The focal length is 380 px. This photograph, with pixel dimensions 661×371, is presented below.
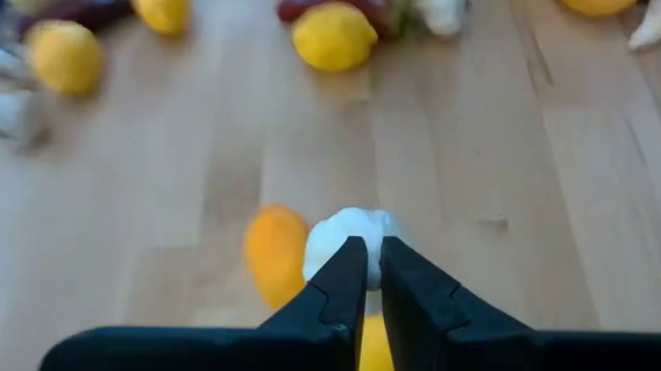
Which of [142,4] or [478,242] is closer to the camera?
[478,242]

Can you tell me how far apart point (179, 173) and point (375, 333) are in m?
0.205

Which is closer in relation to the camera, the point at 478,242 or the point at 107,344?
the point at 107,344

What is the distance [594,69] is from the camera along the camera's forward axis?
12.69 inches

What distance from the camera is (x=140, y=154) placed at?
328 mm

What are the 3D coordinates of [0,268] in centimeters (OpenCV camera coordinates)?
(-25.8, 6.5, 29.9)

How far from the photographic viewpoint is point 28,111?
32.2 cm

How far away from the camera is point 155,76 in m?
0.360

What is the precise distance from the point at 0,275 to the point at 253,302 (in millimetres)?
202

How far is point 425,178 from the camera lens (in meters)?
0.297

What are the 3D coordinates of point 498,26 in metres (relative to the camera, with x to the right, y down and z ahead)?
(0.159, -0.151, 0.349)

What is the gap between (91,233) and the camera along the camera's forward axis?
30.4 centimetres

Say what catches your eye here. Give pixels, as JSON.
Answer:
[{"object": "whitish garlic bulb", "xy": [348, 230]}]

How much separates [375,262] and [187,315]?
0.726ft

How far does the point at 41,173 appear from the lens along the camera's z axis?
1.078 ft

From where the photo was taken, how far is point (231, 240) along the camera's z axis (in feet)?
0.957

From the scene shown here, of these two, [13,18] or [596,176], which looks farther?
[13,18]

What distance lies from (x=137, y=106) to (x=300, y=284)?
236mm
